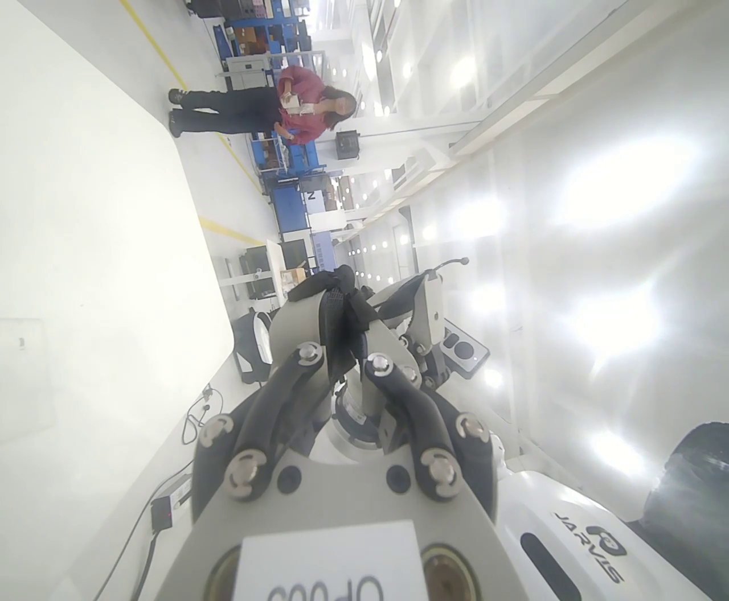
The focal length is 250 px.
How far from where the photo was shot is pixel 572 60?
278.0 centimetres

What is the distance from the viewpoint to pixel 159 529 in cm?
112.4

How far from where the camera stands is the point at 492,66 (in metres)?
3.754

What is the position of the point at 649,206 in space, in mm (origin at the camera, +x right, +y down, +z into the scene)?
(3083, -952, 2618)

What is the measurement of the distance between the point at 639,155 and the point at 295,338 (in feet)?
13.820

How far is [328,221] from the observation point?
21.666 ft

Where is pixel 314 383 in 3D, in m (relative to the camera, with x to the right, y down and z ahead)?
(-0.013, 0.031, 0.094)

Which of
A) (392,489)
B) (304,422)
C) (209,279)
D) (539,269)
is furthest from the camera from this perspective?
(539,269)

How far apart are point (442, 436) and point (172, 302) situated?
1.887 feet

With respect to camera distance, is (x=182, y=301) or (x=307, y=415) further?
(x=182, y=301)

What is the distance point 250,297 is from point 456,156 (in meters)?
4.734

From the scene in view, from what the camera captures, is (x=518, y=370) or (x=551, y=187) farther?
(x=518, y=370)

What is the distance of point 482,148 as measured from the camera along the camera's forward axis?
4508 millimetres

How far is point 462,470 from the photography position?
6.7 cm

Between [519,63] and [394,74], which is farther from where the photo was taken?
[394,74]

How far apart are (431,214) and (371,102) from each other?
2.794 metres

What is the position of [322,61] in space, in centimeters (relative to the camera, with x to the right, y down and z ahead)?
(-52.9, -440.0, 470.5)

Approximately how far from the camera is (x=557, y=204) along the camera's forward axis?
11.261 feet

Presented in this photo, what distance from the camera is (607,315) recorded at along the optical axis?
308.1cm

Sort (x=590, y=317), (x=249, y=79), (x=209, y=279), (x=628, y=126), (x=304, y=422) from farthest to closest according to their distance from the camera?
(x=249, y=79) > (x=590, y=317) > (x=628, y=126) > (x=209, y=279) > (x=304, y=422)

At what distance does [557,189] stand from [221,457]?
4617 millimetres

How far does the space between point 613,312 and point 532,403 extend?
6.432 ft

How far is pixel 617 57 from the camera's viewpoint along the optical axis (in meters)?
2.680
